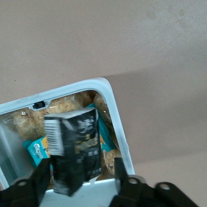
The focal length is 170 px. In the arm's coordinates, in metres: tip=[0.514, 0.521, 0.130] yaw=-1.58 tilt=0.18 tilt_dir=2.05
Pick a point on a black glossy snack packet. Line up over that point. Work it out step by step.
Black glossy snack packet: pixel (73, 151)
Where the gripper would land: (82, 164)
Offset right in the image ≈ -0.002 m
Offset up in the image ≈ 0.023 m
Image right, in the arm's axes = (cos(yaw), sin(yaw)) = (cos(-1.58), sin(-1.58)) = (-0.009, -1.000)
Image up, in the arm's axes = (-sin(yaw), cos(yaw)) = (1.000, -0.009)
Move = offset right * image right + offset up * image up = -0.002 * (-0.009, -1.000) + 0.023 * (1.000, -0.009) = (0.023, 0.002) m
Target = tip + move = (0.514, 0.521) + (0.023, 0.002) = (0.537, 0.523) m
Distance to move = sqrt(0.023^2 + 0.002^2) = 0.023 m
Lined up already (within 0.02 m)? 0.023 >= 0.02, so no
